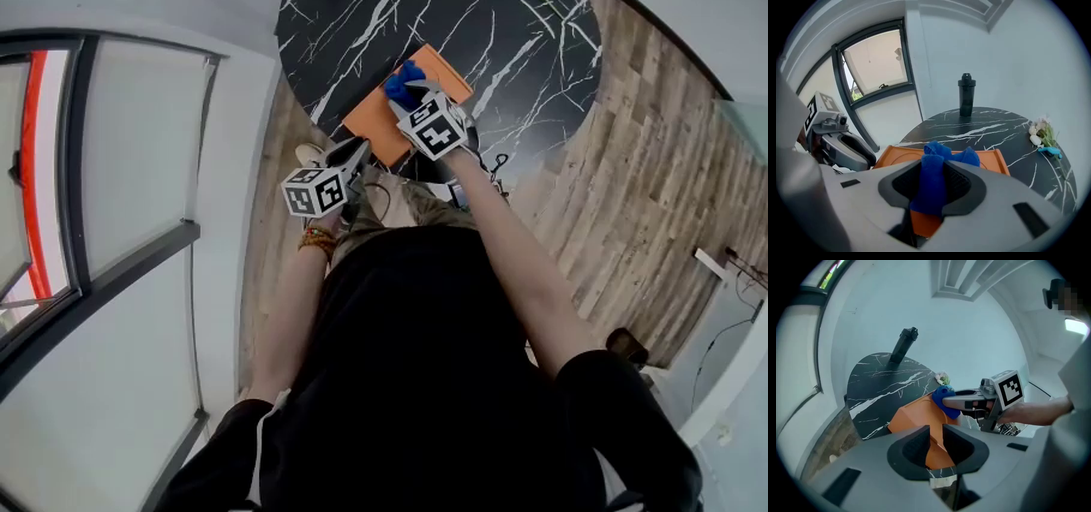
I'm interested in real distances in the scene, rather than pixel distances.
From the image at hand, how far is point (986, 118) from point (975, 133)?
15.2 cm

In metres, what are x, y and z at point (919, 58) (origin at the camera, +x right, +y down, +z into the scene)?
(-0.119, -0.539, 0.486)

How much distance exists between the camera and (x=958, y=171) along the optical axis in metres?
0.068

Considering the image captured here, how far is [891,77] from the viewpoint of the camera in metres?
0.879

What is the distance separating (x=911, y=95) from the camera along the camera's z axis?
2.873 ft

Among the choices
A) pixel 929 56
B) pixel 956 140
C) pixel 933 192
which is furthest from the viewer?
pixel 929 56

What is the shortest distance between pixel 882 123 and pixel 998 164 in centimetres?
116.5

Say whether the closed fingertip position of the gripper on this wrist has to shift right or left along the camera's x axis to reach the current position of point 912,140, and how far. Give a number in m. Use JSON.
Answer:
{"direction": "left", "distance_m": 0.081}

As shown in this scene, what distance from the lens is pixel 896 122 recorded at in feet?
3.230

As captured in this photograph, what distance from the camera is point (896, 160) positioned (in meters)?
0.144

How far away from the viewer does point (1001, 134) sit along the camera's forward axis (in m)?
0.237

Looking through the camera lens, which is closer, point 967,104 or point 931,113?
point 967,104

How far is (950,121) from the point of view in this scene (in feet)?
1.206

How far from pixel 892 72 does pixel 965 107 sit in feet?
3.586

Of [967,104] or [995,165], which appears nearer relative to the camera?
[995,165]

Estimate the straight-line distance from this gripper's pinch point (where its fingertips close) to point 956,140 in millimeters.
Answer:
176

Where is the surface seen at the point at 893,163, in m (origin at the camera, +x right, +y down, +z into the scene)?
(-0.089, 0.084, 0.140)

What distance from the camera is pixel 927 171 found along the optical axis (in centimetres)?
9.0

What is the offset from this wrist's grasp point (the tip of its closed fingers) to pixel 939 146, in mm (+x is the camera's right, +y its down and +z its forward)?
(16, -18, 7)

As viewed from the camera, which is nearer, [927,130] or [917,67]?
[927,130]

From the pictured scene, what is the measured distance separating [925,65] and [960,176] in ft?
2.361

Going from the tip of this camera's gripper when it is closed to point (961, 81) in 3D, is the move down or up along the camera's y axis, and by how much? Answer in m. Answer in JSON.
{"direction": "up", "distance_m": 0.255}

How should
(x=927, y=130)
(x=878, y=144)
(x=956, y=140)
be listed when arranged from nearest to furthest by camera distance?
(x=956, y=140), (x=927, y=130), (x=878, y=144)

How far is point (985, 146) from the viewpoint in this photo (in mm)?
211

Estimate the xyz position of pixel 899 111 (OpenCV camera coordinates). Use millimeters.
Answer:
(-458, -179, 920)

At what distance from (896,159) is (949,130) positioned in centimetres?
22.4

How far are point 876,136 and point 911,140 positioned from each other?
1.047m
